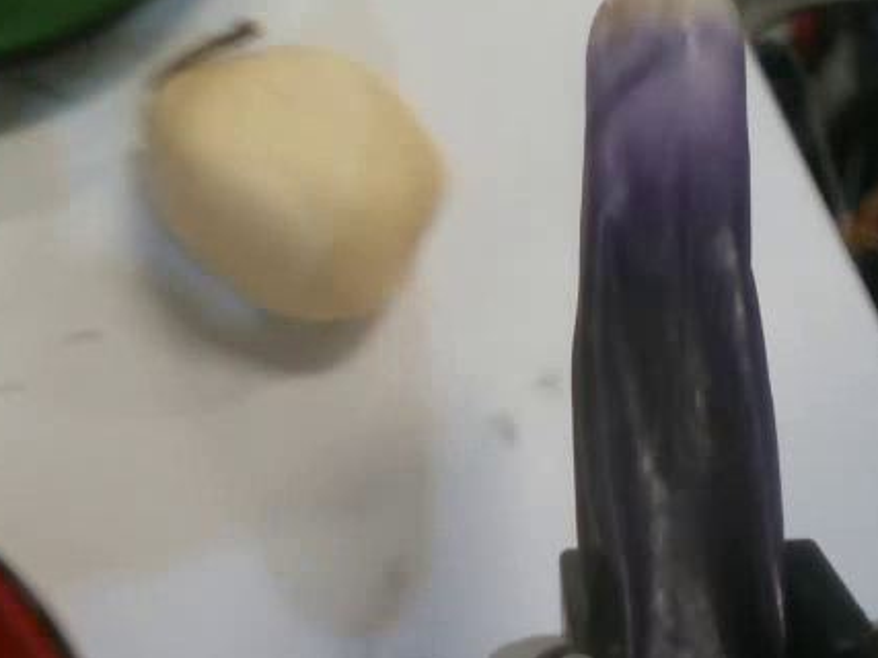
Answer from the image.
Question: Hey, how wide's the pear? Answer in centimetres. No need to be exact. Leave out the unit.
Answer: 9

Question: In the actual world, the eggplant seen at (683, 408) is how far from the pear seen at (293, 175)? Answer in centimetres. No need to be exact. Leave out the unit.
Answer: 20

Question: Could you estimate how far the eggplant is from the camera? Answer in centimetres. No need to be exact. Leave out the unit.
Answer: 17

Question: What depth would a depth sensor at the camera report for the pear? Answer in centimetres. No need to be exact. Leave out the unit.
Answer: 34

